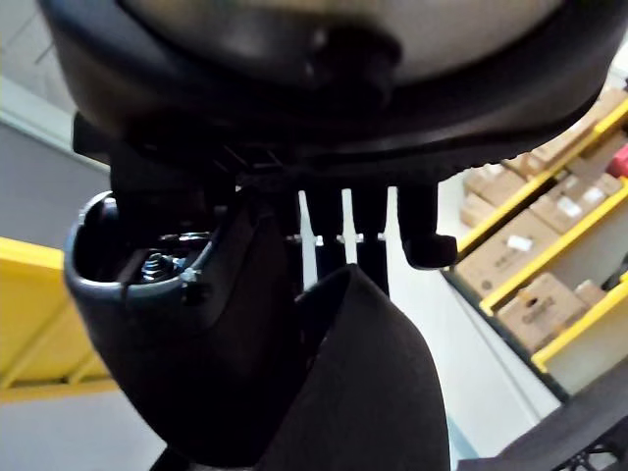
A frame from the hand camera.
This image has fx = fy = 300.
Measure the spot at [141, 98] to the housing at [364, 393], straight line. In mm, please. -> 73 millimeters
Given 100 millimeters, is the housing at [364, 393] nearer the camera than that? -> yep
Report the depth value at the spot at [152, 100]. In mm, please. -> 49 millimeters
